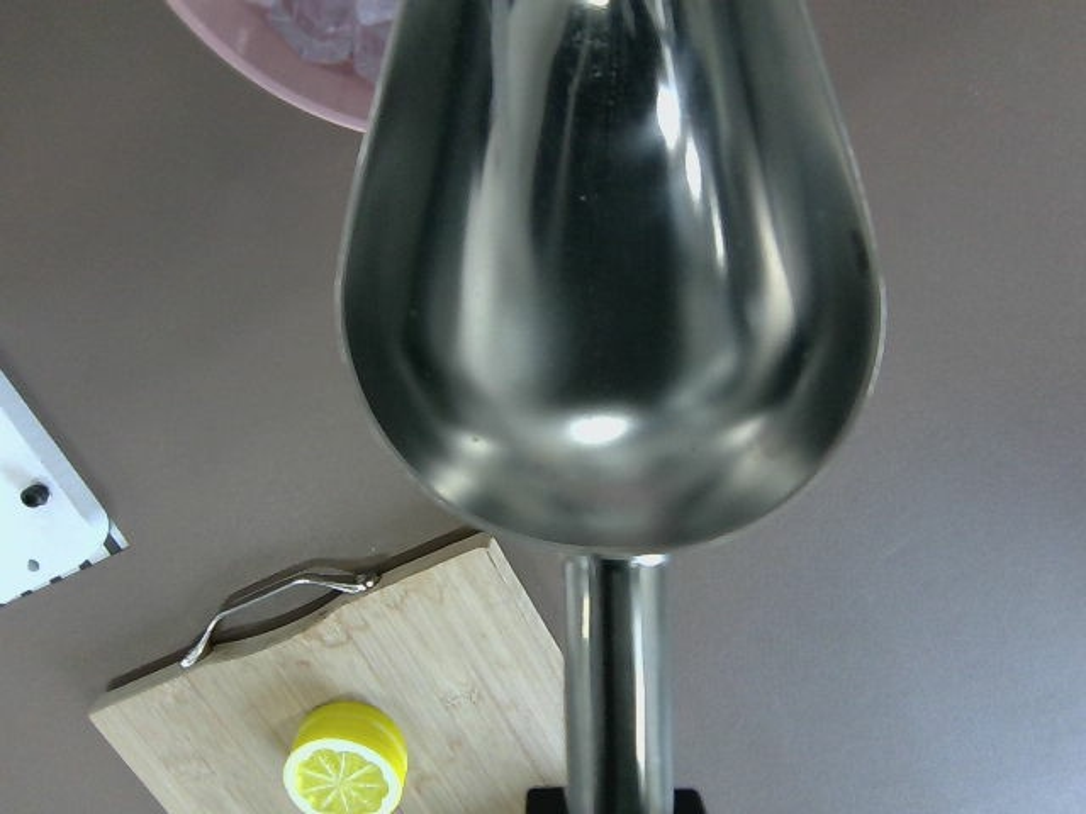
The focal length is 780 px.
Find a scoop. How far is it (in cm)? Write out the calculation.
Pixel: (613, 289)
Edge pixels: (370, 407), (856, 407)
Span in pixels = 856 - 370 = 486 px
Actual span ~ 8.1 cm
Depth = focal length * actual span / span in pixels = 780 * 8.1 / 486 = 13.0 cm
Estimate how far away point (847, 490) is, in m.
0.36
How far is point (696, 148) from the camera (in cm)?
13.6
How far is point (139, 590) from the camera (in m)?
0.40
